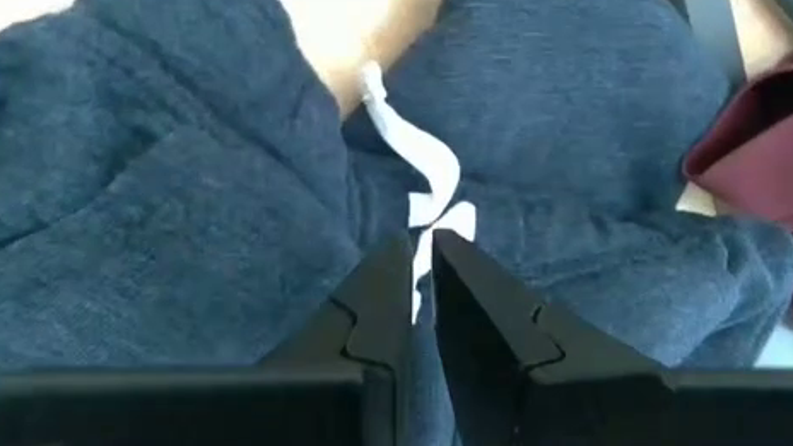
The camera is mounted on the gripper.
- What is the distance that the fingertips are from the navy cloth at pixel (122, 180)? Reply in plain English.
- My estimate: 2.2 inches.
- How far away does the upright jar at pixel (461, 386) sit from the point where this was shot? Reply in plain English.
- This photo doesn't show any upright jar.
